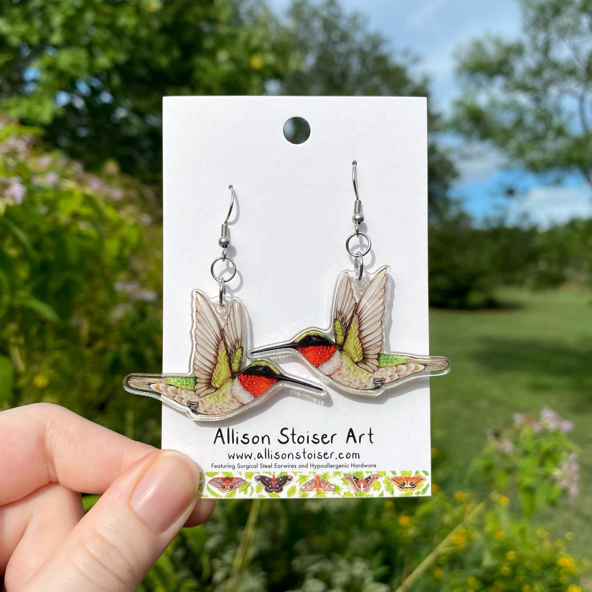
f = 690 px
The depth of the white earring card is 17.3 centimetres.
The pair of earrings is at a depth of 16.9 centimetres.
Taking depth into account, the pair of earrings seen at (318, 347) and the white earring card seen at (299, 286) are 1.6 centimetres apart.
Seen from the camera, point (421, 280) lies at a depth of 17.4 centimetres.
Seen from the camera, point (255, 255) lies at a depth of 17.4 centimetres.
The estimated distance from point (343, 223) to point (421, 280) is 2.5 centimetres.
The segment joining point (255, 255) and point (386, 293) has a length of 3.4 centimetres.
